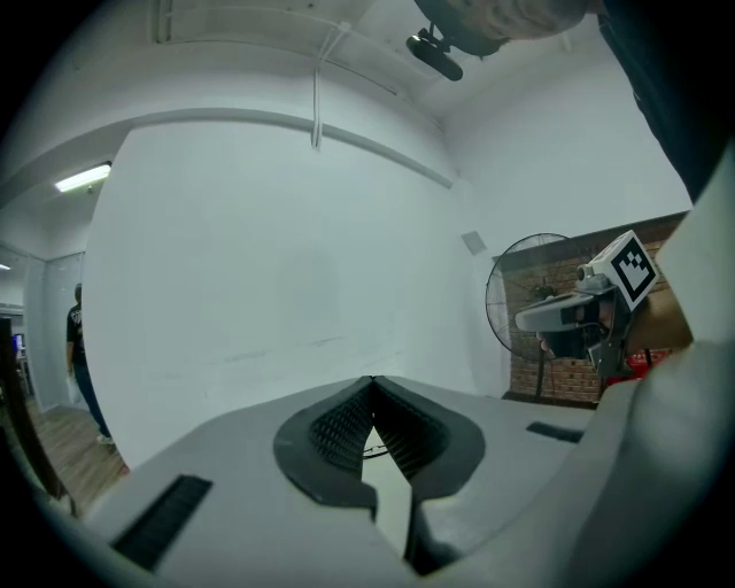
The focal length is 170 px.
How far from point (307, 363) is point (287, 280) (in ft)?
1.061

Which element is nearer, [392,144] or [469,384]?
[392,144]

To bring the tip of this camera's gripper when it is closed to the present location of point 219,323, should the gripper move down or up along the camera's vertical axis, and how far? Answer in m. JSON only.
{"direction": "down", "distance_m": 0.051}

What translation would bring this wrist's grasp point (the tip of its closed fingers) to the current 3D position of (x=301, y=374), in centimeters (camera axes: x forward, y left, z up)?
(48.7, 26.6, -26.2)

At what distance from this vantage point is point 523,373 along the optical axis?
3.946ft

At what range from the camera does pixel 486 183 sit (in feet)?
4.068

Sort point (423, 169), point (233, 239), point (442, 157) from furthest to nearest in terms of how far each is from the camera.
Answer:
point (442, 157) > point (423, 169) > point (233, 239)

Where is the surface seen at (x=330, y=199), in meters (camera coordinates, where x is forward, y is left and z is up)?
(0.743, 0.184, 0.434)

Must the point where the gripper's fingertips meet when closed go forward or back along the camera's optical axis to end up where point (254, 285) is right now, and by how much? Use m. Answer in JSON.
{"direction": "forward", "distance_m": 0.438}

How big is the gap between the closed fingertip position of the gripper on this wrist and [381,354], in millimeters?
731

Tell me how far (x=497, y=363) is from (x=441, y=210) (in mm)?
1399

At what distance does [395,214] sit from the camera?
959 millimetres

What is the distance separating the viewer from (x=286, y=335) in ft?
1.932

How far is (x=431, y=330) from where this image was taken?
1.006m

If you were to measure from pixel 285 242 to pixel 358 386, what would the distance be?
2.177ft

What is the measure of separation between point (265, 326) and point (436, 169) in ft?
5.301

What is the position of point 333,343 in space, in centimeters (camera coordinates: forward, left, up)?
(68.1, 14.6, -21.2)

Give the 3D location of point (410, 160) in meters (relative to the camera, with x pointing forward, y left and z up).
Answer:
(1.052, -0.294, 0.949)

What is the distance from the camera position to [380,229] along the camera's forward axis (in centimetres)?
88.3

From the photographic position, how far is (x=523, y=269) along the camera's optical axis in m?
1.204

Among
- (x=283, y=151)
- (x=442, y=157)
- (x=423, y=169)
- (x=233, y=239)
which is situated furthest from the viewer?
(x=442, y=157)

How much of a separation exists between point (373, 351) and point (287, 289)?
0.462 m

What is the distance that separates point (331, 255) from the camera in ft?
2.360

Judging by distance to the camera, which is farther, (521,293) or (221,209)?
(521,293)

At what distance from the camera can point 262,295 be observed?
56.0cm

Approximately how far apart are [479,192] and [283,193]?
5.262ft

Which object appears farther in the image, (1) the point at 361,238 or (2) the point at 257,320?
(1) the point at 361,238
